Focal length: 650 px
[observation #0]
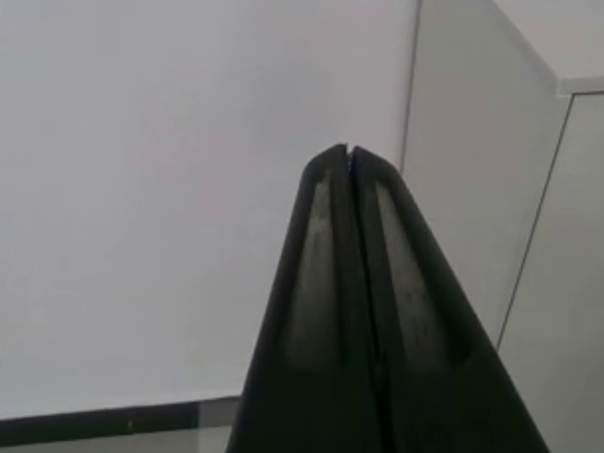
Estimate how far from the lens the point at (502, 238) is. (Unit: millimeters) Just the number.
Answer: 459
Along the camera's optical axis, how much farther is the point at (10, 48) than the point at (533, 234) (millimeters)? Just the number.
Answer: 180
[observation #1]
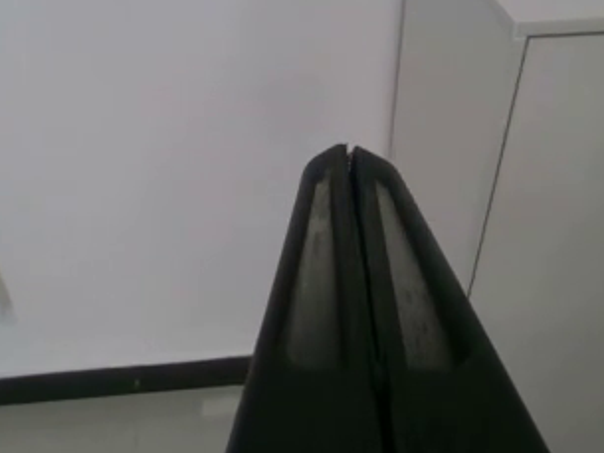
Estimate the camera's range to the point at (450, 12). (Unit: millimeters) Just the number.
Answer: 524
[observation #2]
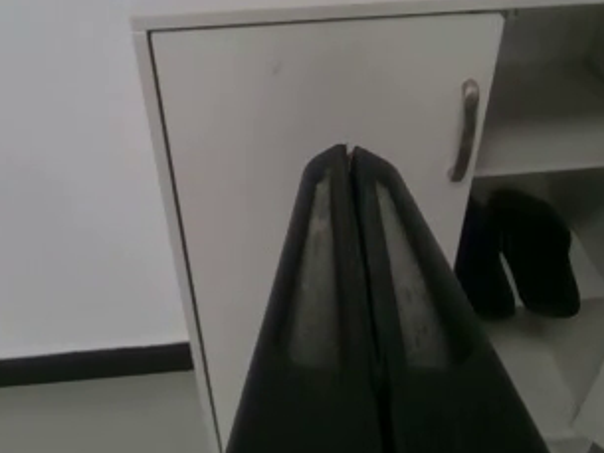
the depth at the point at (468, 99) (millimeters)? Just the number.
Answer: 475
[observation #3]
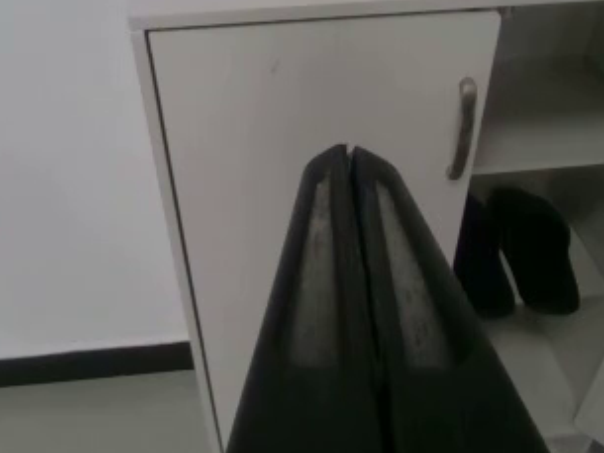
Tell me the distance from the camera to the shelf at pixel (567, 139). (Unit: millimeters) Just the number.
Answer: 666
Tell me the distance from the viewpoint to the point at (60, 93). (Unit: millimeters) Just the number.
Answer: 755
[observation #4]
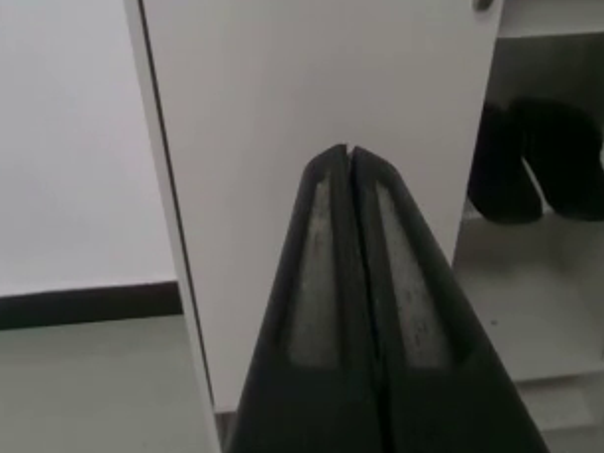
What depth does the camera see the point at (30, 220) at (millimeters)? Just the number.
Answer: 878
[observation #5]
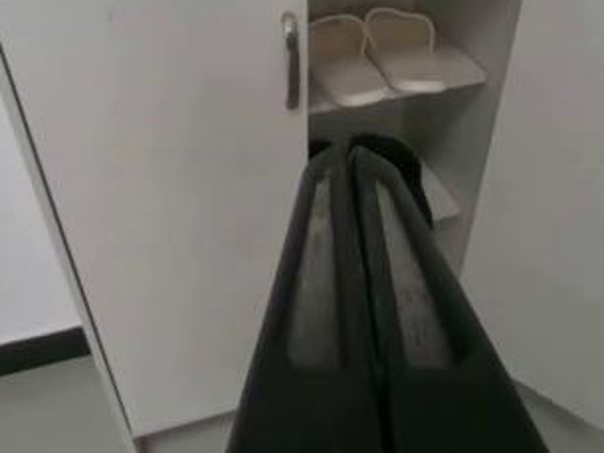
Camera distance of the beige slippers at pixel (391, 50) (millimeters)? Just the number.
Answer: 749
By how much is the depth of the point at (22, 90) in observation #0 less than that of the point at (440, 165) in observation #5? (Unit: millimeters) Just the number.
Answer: 291
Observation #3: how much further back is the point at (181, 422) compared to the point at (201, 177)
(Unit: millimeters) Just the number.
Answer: 565
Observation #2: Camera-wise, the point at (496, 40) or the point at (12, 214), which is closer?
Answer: point at (496, 40)
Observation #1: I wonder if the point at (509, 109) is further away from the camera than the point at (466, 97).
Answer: No
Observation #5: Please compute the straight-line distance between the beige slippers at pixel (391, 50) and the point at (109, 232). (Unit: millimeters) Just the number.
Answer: 379
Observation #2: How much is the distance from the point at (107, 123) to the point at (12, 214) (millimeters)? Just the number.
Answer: 201
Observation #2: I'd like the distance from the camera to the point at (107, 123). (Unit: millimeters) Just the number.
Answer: 789
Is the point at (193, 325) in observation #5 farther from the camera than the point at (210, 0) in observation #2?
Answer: Yes
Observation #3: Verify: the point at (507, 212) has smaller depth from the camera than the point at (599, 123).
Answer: No
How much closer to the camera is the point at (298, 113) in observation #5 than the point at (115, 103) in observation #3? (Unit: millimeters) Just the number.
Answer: 178
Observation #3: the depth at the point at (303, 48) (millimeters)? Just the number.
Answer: 441
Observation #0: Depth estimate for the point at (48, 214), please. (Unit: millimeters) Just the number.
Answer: 725
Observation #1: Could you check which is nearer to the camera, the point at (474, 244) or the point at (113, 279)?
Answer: point at (474, 244)
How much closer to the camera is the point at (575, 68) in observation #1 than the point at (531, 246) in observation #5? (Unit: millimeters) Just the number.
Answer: 385
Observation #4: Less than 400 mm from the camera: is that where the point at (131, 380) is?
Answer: No
